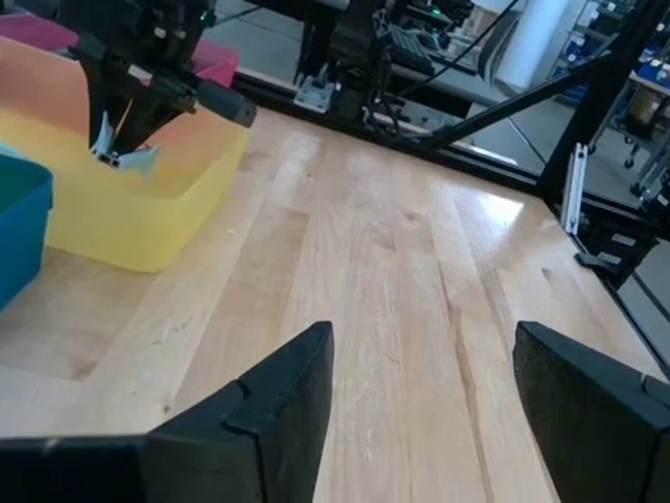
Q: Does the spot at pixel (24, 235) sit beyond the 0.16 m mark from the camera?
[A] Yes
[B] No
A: A
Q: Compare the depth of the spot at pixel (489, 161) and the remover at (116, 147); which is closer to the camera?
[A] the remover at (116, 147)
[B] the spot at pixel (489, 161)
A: A
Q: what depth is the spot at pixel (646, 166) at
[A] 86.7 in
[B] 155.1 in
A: B
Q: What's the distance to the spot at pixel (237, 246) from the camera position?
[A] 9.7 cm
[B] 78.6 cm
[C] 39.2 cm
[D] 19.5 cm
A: C
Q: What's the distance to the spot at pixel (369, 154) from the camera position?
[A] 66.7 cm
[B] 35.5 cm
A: A
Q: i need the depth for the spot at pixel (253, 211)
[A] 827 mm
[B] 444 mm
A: B
